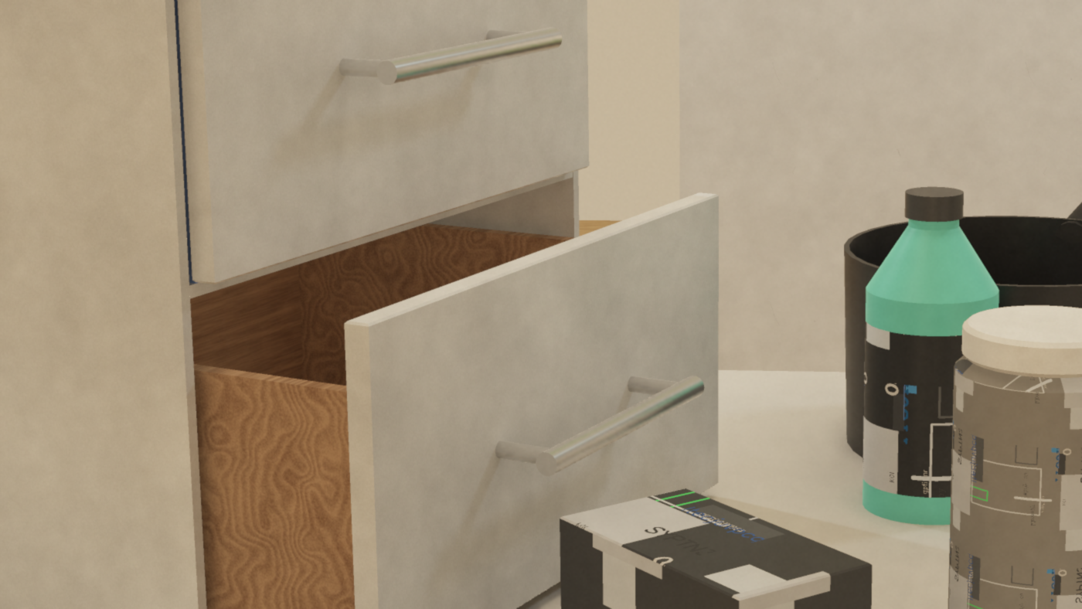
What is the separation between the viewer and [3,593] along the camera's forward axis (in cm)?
103.2

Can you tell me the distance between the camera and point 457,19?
1.085m

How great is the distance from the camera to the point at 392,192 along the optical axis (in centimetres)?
105.1

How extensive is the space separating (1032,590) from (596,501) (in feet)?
0.780

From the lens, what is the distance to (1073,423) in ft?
3.019

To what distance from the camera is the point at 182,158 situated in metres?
0.933

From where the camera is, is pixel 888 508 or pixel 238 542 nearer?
pixel 238 542

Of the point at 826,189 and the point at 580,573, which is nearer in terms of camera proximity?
the point at 580,573

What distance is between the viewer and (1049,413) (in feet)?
3.018

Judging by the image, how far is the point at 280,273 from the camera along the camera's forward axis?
1.303 m

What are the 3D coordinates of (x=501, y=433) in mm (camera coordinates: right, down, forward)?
(-18, 58, 1006)

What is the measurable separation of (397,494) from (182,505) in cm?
9.9

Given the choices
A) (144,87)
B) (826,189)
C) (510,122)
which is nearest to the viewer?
(144,87)

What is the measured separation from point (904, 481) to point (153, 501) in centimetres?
40.5

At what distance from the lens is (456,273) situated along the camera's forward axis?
1261 mm

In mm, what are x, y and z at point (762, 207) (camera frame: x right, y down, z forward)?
(252, -110, 2542)

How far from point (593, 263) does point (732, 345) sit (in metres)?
1.531
